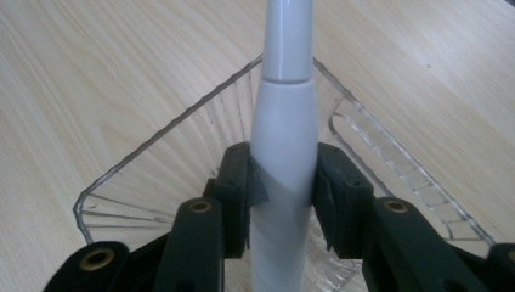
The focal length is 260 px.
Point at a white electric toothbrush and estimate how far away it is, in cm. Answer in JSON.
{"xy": [283, 140], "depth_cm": 8.1}
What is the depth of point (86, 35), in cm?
22.7
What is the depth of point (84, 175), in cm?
19.1
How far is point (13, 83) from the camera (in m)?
0.212
